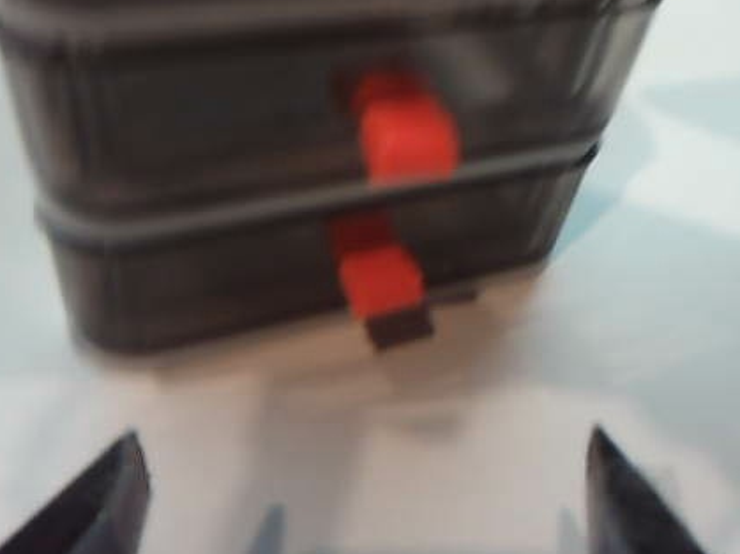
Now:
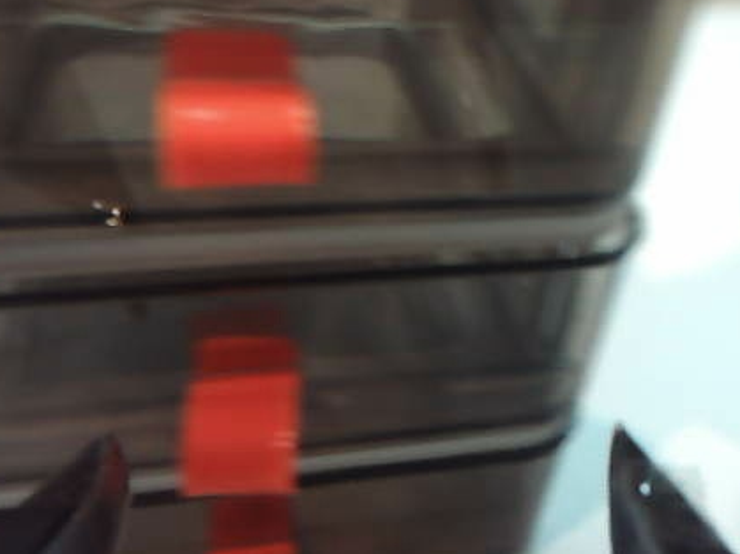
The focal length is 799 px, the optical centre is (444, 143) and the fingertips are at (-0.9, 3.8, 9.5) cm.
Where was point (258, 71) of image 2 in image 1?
out of view
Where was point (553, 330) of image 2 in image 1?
[586, 70]
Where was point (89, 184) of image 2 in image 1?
out of view
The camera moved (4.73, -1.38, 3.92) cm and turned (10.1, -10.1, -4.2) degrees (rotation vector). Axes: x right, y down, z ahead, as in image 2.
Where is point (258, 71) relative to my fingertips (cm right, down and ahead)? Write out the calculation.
Match in image 1: out of view, so can't triangulate
Estimated depth ≈ 9.4 cm
Right of the camera = (x - centre x) * depth / focal length = (258 - 444) * 9.4 / 799 = -2.2 cm
Down from the camera = (y - centre y) * depth / focal length = (71 - 143) * 9.4 / 799 = -0.8 cm
From the fingertips = (right, down, depth) - fingertips = (-2.2, -0.8, 9.4) - (-0.9, 3.8, 9.5) = (-1.3, -4.6, -0.1) cm
Between the fingers? no
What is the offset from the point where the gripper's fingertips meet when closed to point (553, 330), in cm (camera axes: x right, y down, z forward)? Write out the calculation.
Match in image 1: (586, 70)
Lens distortion: small
Corrected for the turn = (586, 70) rotated by (-10.1, 10.1, 4.2) degrees = (738, 228)
Disparity in x = 738 - 553 = 185 px
Pixels from centre = 738 - 444 = 294 px
Depth = (focal length * move right - pixels from centre * move ahead) / disparity = (799 * 4.73 - 294 * 3.92) / 185 = (3779.27 - 1152.48) / 185 = 2626.79 / 185 = 14.2 cm
Right of the camera = (x - centre x) * depth / focal length = (553 - 444) * 14.2 / 799 = 1.9 cm
Down from the camera = (y - centre y) * depth / focal length = (330 - 143) * 14.2 / 799 = 3.3 cm
From the fingertips = (right, down, depth) - fingertips = (1.9, 3.3, 14.2) - (-0.9, 3.8, 9.5) = (2.8, -0.5, 4.7) cm
Between the fingers? no
